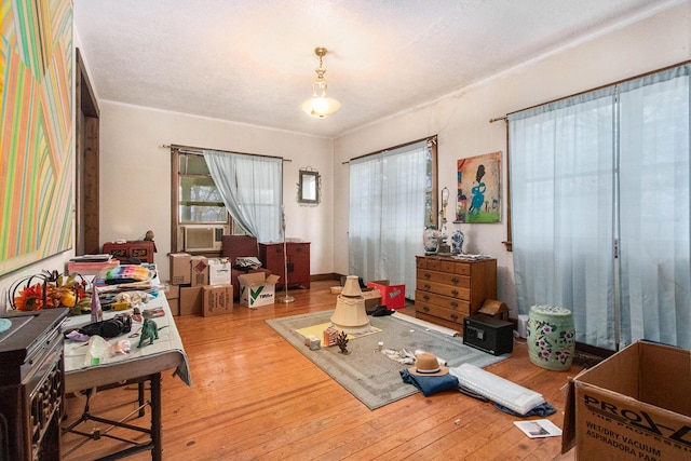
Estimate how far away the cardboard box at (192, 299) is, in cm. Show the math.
Edge pixels: (190, 286), (190, 315)
Real size ≈ 35.1 cm
Size in pixels = 315 - 286 = 29 px
Focal length ≈ 320 px
Depth = focal length * real size / size in pixels = 320 * 35.1 / 29 = 387.3 cm
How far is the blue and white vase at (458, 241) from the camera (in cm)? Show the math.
Edge pixels: (458, 228), (458, 253)
Real size ≈ 27.8 cm
Size in pixels = 253 - 228 = 25 px
Depth = focal length * real size / size in pixels = 320 * 27.8 / 25 = 355.8 cm
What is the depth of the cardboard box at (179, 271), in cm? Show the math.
Edge pixels: (180, 252), (180, 285)
Real size ≈ 39.6 cm
Size in pixels = 285 - 252 = 33 px
Depth = focal length * real size / size in pixels = 320 * 39.6 / 33 = 384.0 cm
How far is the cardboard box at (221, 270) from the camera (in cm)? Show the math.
Edge pixels: (219, 258), (219, 285)
Real size ≈ 34.8 cm
Size in pixels = 285 - 258 = 27 px
Depth = focal length * real size / size in pixels = 320 * 34.8 / 27 = 412.4 cm
